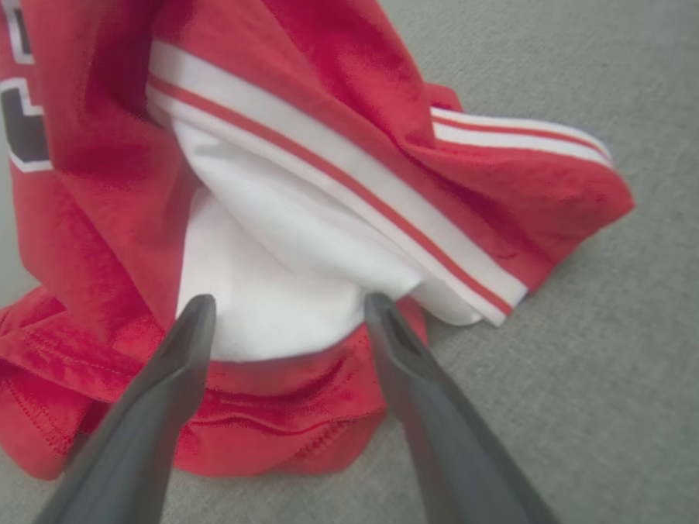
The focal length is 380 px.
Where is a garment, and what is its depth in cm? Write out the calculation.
Location: (250, 166)
Edge pixels: (18, 230), (597, 230)
Apparent size = 597 - 18 = 579 px
Physical size ≈ 17.1 cm
Depth = focal length · physical size / apparent size = 380 · 17.1 / 579 = 11.2 cm
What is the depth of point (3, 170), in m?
0.47
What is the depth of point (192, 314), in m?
0.09
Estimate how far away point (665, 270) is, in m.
0.12
